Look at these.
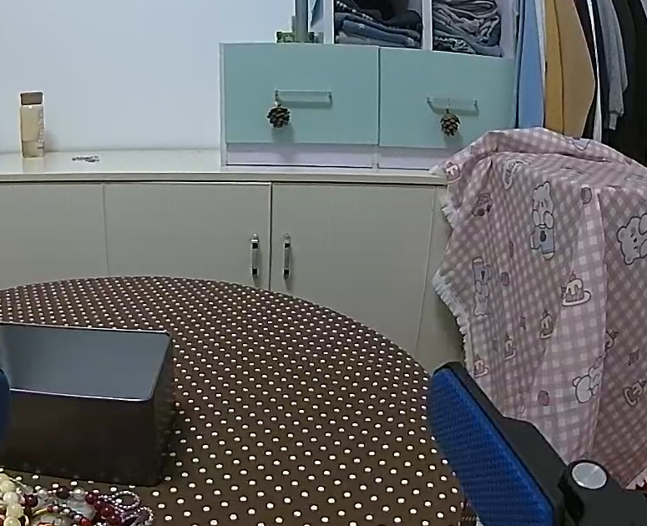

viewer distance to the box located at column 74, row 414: 268 mm
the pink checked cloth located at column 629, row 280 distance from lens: 759 mm
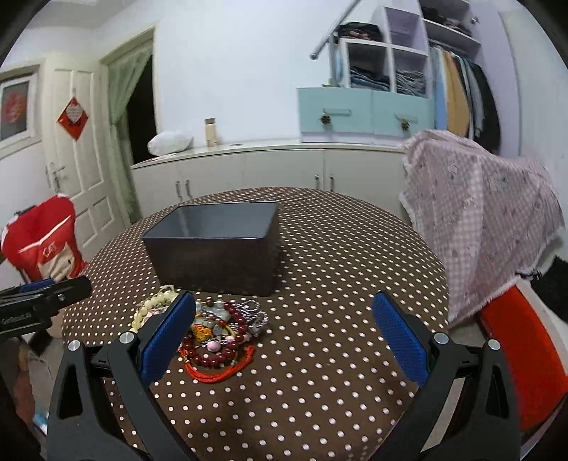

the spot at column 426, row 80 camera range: 796 mm
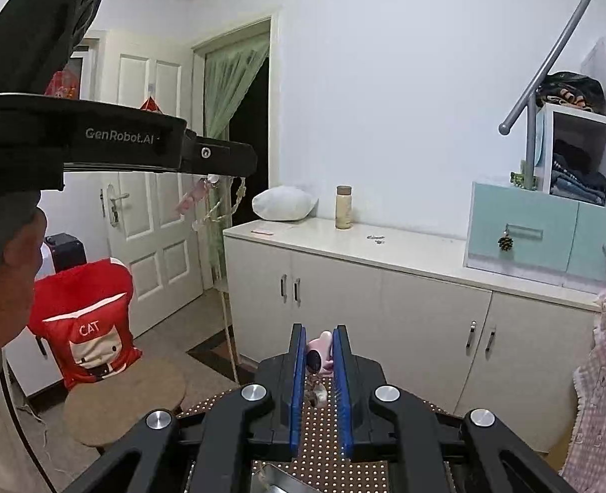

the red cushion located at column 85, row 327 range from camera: 837 mm
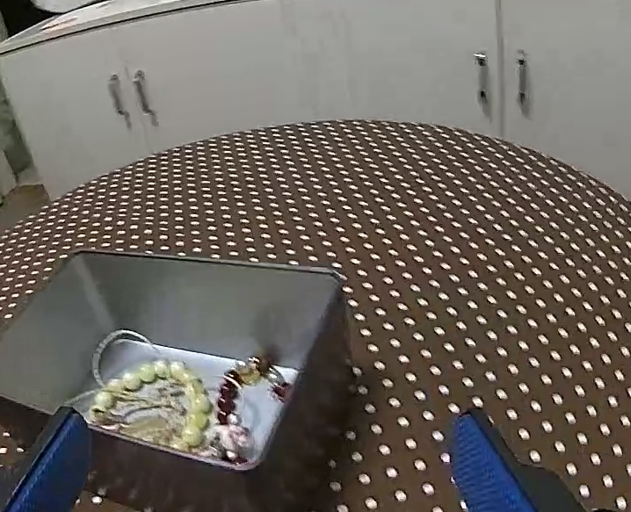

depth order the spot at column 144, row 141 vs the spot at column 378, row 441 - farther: The spot at column 144, row 141
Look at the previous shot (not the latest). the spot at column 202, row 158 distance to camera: 137 mm
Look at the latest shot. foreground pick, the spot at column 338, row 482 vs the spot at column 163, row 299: The spot at column 338, row 482
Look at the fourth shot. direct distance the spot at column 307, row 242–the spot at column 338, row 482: 173 mm
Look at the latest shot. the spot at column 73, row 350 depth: 258 mm
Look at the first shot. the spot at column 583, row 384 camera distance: 736 mm
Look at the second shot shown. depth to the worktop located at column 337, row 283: 226 mm
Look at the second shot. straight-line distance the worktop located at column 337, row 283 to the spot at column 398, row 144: 1039 mm
